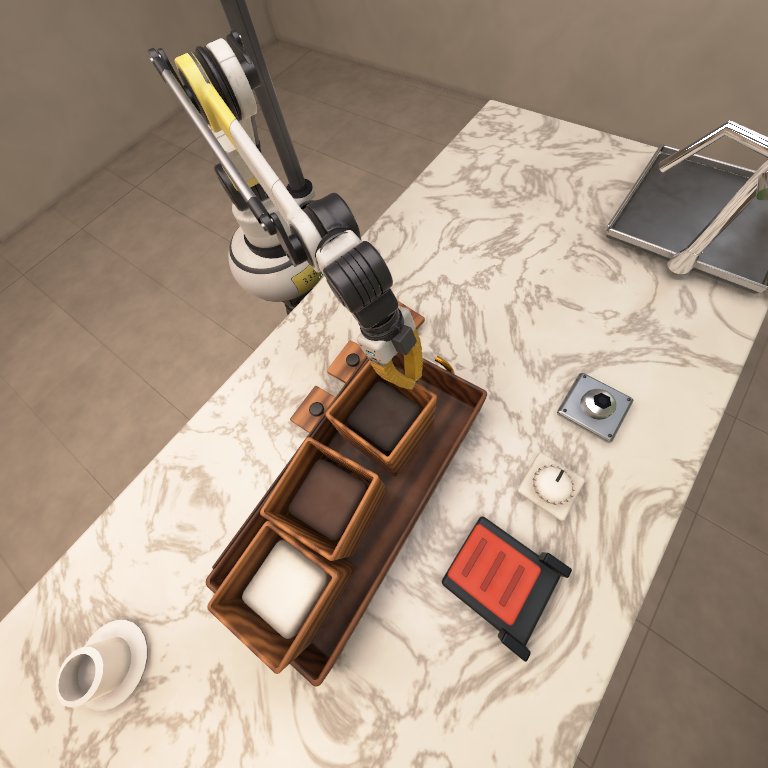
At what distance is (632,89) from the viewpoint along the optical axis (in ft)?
7.306

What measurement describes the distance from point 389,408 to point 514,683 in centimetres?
55.4

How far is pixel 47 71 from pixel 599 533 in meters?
4.113

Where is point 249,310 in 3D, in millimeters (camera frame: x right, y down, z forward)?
(-840, -459, 2189)

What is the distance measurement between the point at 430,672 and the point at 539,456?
0.477 meters

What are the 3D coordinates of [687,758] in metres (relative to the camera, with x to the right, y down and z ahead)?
(1.049, 1.295, 1.212)

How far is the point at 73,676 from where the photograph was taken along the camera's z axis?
0.672 metres

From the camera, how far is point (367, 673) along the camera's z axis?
2.197ft

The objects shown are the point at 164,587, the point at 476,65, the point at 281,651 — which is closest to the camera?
the point at 281,651

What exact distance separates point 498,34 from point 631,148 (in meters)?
2.071

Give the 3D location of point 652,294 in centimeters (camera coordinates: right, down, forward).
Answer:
(71.3, -23.8, 93.2)

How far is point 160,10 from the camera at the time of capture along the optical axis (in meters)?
2.745

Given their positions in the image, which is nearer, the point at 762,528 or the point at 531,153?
the point at 531,153

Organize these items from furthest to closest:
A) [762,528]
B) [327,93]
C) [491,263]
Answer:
1. [327,93]
2. [762,528]
3. [491,263]

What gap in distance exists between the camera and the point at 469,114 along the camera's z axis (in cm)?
274.0

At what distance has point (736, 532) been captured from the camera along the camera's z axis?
1461 millimetres

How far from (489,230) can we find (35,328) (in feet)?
9.509

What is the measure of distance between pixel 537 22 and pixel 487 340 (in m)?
2.671

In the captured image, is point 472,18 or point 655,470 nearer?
point 655,470

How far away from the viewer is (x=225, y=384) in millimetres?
955

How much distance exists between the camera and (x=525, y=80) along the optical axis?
2535 millimetres

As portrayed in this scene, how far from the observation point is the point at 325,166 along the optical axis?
8.750 feet

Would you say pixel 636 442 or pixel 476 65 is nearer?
pixel 636 442
